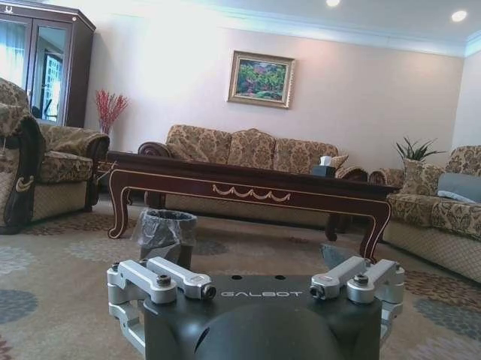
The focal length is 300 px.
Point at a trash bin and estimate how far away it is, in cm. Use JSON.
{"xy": [164, 232], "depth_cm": 115.2}
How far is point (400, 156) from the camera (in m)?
3.786
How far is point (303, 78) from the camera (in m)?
3.760
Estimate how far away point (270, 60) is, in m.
3.728
